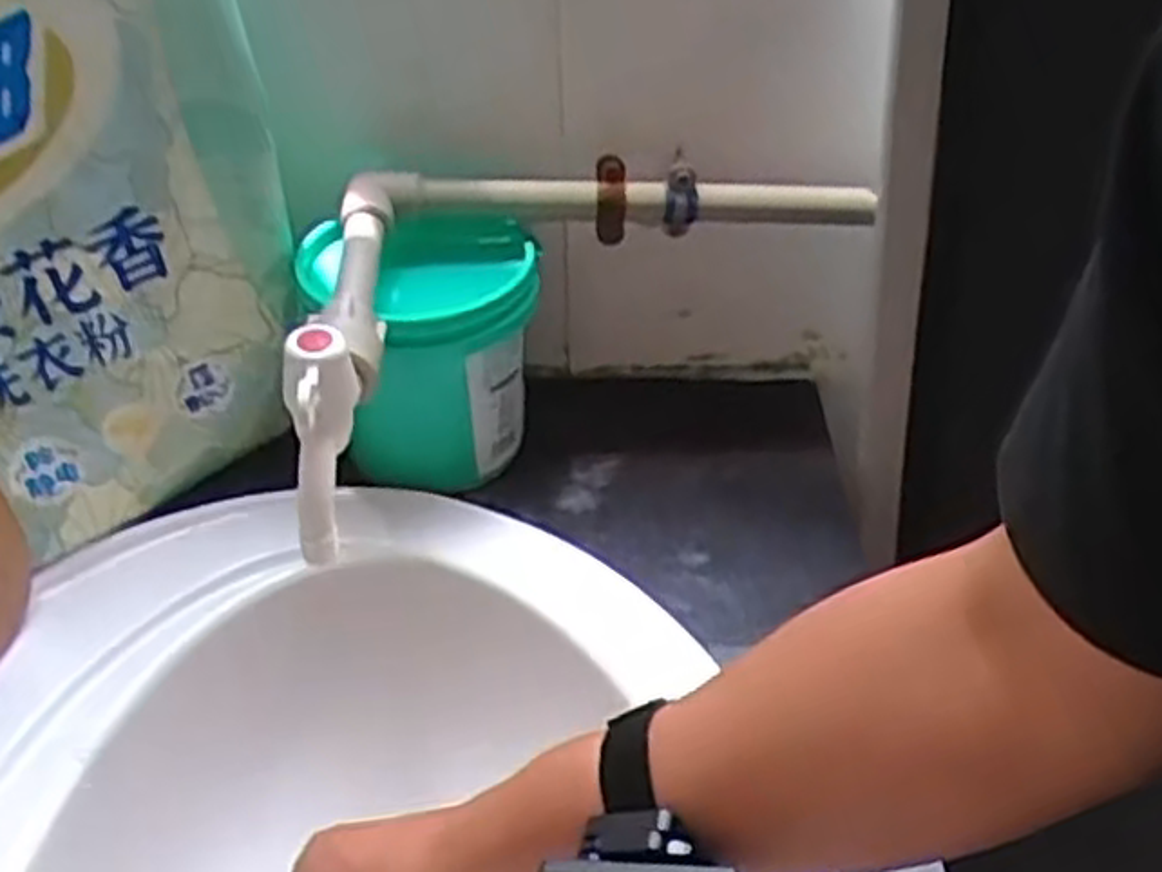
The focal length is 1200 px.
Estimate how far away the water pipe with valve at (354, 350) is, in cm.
63.0
